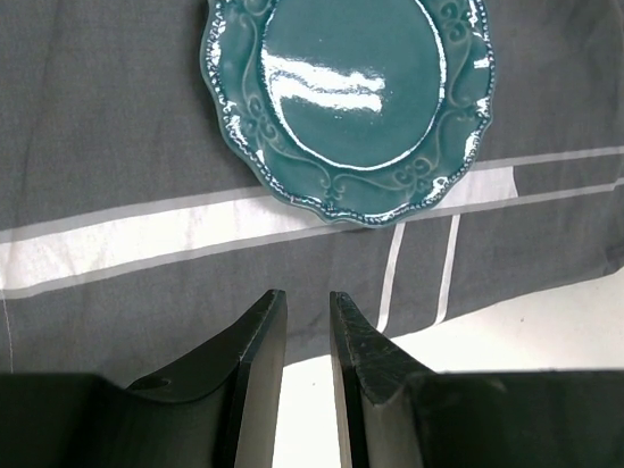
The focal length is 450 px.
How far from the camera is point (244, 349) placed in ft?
0.30

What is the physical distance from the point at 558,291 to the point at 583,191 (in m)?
0.09

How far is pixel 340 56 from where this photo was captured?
290 millimetres

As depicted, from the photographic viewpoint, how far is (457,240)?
331 mm

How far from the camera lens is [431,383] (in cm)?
3.3

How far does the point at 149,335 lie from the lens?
0.865 feet

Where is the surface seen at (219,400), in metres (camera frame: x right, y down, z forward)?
(-0.013, 0.024, 0.062)

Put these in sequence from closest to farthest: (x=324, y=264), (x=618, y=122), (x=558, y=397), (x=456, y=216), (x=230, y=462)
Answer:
(x=558, y=397) → (x=230, y=462) → (x=324, y=264) → (x=456, y=216) → (x=618, y=122)

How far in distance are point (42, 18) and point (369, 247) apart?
229 mm

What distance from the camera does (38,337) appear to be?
0.24 m

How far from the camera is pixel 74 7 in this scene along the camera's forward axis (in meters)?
0.24

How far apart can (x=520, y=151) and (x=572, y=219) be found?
8.0cm

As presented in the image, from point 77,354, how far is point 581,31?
0.44 meters

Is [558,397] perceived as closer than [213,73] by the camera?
Yes

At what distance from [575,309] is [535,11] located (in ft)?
0.85

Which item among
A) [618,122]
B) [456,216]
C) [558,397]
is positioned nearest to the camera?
[558,397]

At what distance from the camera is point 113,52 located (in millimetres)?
245

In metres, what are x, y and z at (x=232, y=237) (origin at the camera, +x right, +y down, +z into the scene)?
(-0.049, 0.003, 0.279)

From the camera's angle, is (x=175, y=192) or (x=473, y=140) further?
(x=473, y=140)

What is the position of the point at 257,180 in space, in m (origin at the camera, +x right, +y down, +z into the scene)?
(-0.034, -0.034, 0.281)

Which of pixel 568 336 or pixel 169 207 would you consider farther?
pixel 568 336

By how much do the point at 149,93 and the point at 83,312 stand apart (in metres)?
0.13

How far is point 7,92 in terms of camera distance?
9.01 inches
